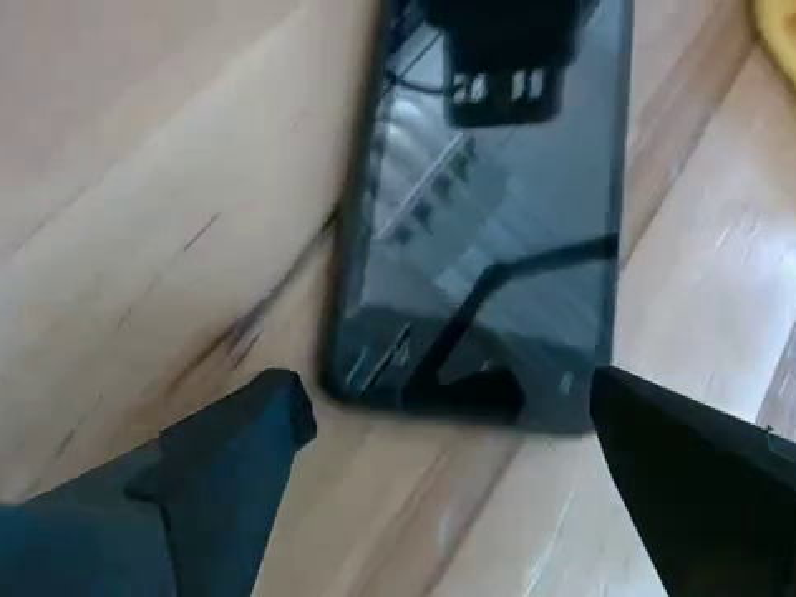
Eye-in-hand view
In tool terms, how much left/right and up/down until the tool tip points at the phone located at column 480, row 216 in centimetres? Just the number. Positive means right and down. [0.7, -3.3]
